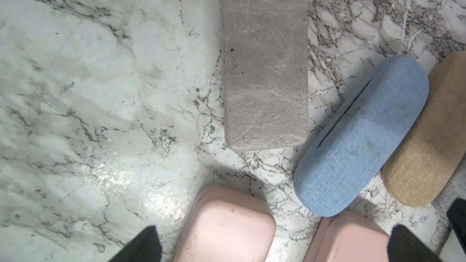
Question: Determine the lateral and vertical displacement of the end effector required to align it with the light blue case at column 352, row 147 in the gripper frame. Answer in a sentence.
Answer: To line the gripper up with the light blue case at column 352, row 147 in its own frame, it should move 0.070m to the right and 0.042m down.

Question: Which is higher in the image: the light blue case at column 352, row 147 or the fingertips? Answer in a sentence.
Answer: In the image, the light blue case at column 352, row 147 appears higher than the fingertips.

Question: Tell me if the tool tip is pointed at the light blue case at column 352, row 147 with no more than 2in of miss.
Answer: nope

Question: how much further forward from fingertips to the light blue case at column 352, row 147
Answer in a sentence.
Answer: The along-axis distance from the fingertips to the light blue case at column 352, row 147 works out to 0.105m.

